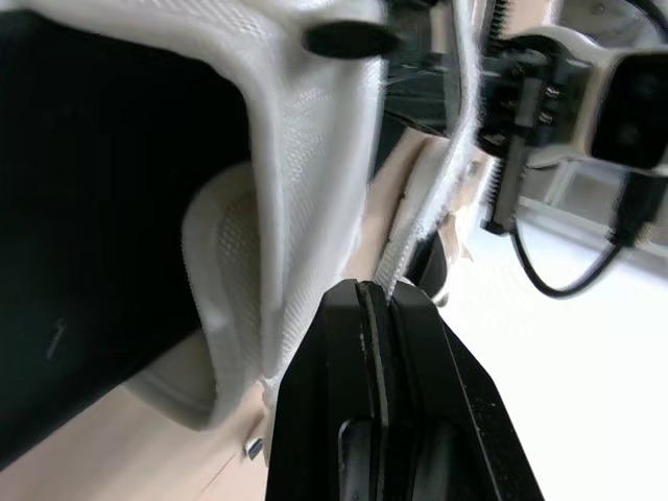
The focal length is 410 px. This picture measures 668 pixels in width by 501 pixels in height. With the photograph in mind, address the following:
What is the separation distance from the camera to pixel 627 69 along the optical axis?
0.513ft

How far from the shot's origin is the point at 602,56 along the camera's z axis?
16.6cm

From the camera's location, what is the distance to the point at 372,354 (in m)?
0.066

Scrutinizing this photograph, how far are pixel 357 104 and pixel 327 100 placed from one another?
0.013 meters

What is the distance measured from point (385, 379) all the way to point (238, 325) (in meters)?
0.050

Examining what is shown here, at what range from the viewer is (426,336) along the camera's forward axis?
2.72 inches

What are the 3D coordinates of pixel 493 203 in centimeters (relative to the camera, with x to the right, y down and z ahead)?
(7.9, -2.3, 20.2)

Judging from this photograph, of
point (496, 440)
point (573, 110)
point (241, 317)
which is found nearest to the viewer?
point (496, 440)

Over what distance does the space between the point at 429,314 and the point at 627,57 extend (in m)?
0.154

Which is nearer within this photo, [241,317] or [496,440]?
[496,440]

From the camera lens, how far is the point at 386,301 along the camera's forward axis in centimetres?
7.8

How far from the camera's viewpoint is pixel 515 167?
0.187m

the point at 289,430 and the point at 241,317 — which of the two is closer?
the point at 289,430

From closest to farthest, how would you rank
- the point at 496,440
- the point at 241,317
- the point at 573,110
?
the point at 496,440 < the point at 241,317 < the point at 573,110

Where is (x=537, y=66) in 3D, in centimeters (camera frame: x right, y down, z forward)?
(8.9, -8.0, 17.5)

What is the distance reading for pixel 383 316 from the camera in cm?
7.3

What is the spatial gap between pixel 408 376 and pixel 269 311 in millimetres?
47

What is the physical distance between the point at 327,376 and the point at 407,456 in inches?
0.66

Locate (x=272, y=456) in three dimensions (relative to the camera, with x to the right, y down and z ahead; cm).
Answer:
(-0.8, 2.8, 5.5)

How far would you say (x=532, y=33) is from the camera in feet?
0.616

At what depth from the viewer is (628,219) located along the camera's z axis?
0.183 meters
